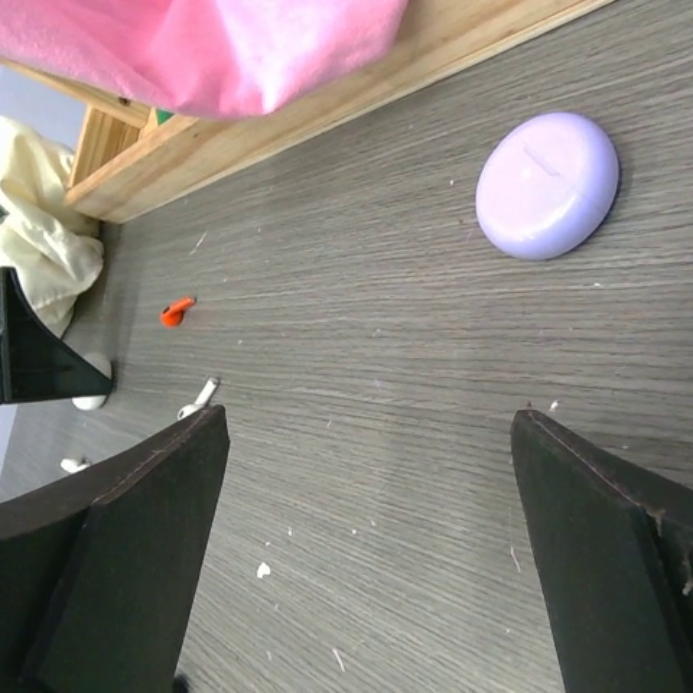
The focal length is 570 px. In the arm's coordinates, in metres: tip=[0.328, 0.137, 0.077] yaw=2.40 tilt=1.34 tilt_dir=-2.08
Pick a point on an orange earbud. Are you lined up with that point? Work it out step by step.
Orange earbud: at (171, 316)
Going straight down, the gripper lands at: (505, 455)
Error right in the image ≈ -0.252 m
Error up in the image ≈ 0.130 m
Image right, in the arm's axes = (cos(yaw), sin(yaw)) = (cos(2.40), sin(2.40)) = (-0.737, 0.675)
Image up, in the arm's axes = (-sin(yaw), cos(yaw)) = (-0.675, -0.737)
Move = error right · image right + error up · image up = -0.252 · (-0.737, 0.675) + 0.130 · (-0.675, -0.737) = (0.098, -0.266) m
Target = tip + move = (0.328, 0.137) + (0.098, -0.266) = (0.426, -0.129) m
Length of the move = √(0.098² + (-0.266)²) = 0.283 m
Lined up (within 0.02 m)? 0.283 ≥ 0.02, so no
